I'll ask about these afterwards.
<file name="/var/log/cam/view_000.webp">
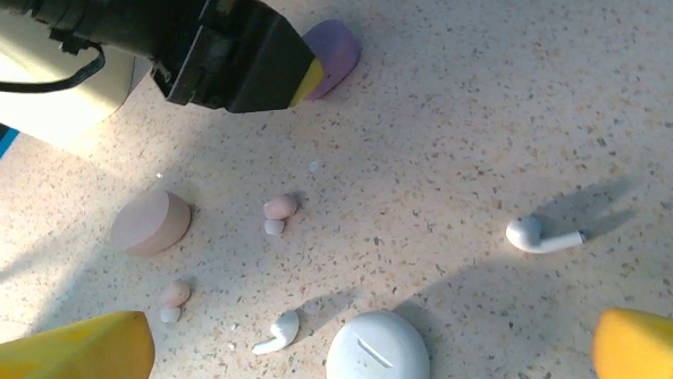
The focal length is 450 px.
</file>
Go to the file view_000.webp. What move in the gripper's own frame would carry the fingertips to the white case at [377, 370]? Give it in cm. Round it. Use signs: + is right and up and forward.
0, -9, 7

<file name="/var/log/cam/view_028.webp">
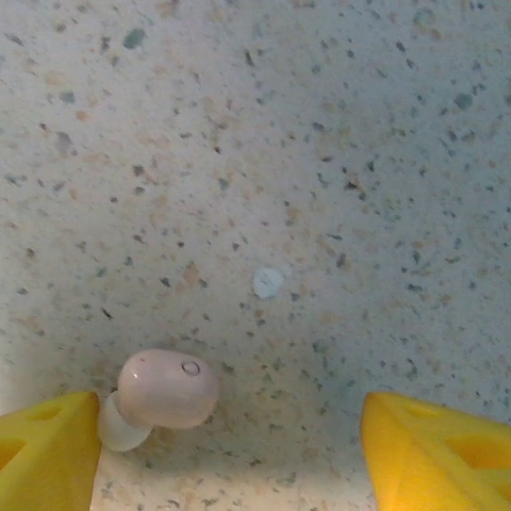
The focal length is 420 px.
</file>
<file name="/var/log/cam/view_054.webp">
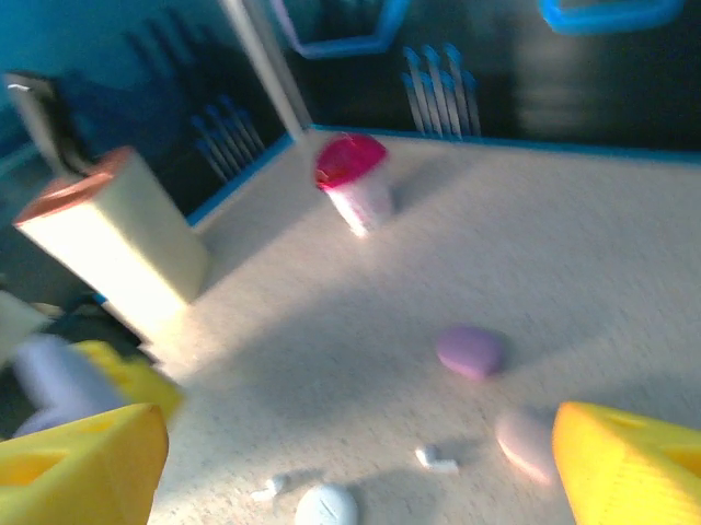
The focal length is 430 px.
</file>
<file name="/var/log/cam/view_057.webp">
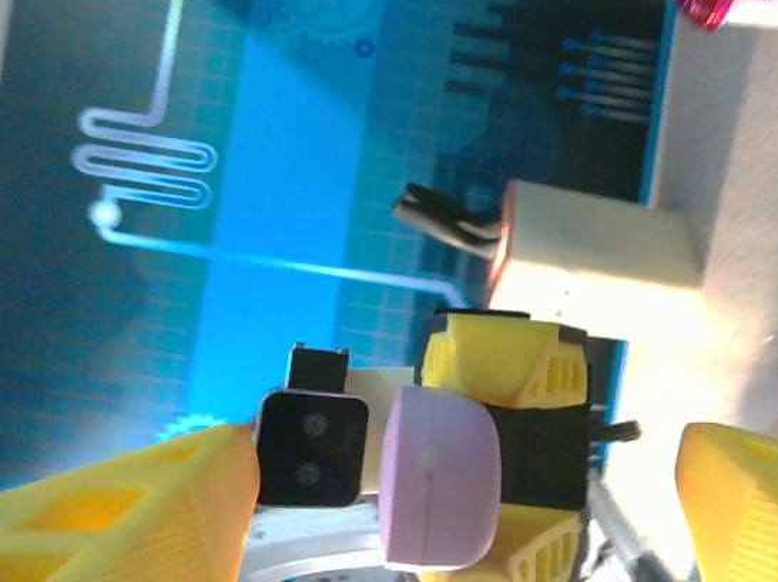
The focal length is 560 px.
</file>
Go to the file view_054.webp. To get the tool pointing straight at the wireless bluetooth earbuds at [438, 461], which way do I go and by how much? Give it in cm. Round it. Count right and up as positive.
7, -22

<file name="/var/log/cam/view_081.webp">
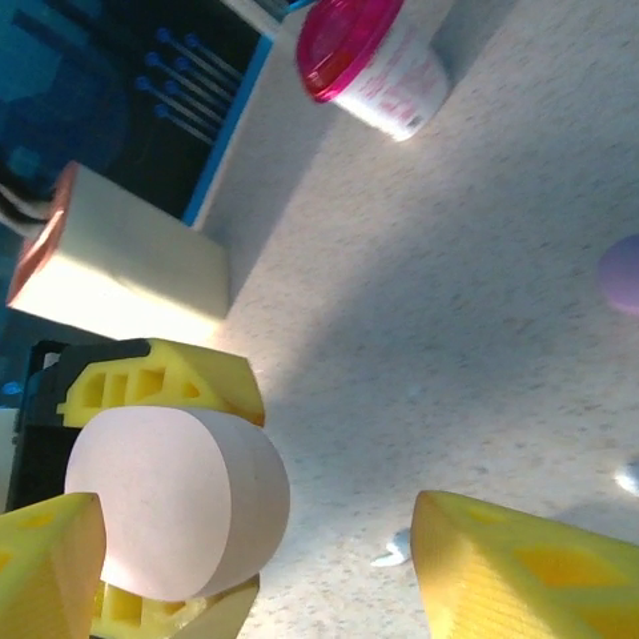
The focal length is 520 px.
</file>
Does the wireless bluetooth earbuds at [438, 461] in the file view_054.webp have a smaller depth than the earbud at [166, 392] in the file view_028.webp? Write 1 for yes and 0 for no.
0

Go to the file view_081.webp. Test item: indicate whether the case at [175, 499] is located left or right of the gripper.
left

